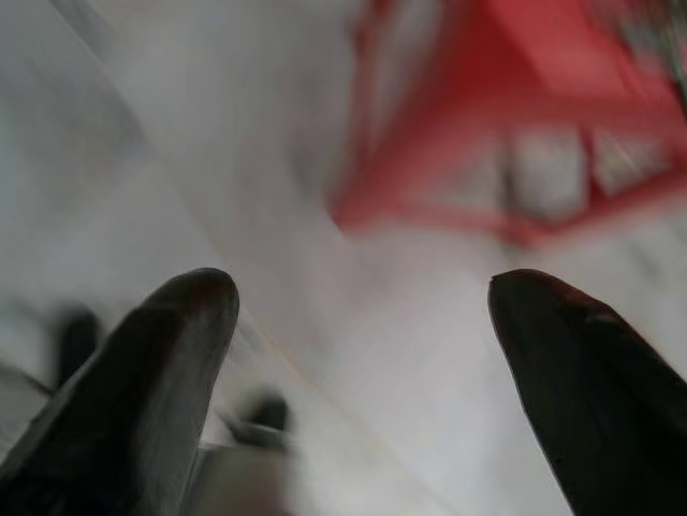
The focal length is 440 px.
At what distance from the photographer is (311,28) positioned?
2.648 feet

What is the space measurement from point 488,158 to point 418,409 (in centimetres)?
42.8

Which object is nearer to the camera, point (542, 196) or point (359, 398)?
point (359, 398)

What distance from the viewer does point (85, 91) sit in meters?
0.639

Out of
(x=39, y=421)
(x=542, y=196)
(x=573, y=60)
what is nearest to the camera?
(x=39, y=421)

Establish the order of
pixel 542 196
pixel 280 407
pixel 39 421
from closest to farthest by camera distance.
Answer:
pixel 39 421, pixel 280 407, pixel 542 196

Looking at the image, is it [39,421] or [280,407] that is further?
[280,407]

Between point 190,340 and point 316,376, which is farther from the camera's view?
point 316,376

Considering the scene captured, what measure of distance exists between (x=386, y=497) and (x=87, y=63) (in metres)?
0.789

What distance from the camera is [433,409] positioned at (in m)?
0.652

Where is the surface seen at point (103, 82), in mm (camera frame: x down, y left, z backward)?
(-263, 361, -647)

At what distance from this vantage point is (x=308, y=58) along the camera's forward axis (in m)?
0.791

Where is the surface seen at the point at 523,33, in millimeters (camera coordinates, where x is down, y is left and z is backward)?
(-113, -92, -218)

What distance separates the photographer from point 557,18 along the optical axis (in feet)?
0.721

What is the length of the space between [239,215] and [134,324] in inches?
23.39

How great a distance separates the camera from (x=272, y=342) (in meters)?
0.632

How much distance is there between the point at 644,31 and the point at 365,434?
579 millimetres

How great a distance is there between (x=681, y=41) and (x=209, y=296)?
0.267 m

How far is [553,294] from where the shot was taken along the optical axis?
0.081m

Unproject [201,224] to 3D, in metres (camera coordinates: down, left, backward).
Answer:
(-0.047, 0.209, -0.636)

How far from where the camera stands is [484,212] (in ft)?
2.378

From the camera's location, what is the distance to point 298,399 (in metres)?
0.631

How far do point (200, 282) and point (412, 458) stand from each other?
645 millimetres
